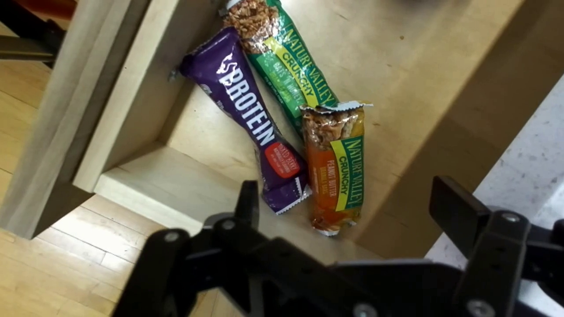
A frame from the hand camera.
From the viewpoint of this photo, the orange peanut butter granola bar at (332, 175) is 243 millimetres away.
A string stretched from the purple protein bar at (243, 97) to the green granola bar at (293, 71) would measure 42 millimetres.
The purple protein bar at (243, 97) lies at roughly 230 millimetres from the camera.
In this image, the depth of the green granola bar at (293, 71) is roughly 234 millimetres.
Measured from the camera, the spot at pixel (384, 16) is 249 millimetres away.
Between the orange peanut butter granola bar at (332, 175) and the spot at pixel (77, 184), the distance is 166 millimetres.
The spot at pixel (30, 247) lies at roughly 1068 millimetres from the camera.
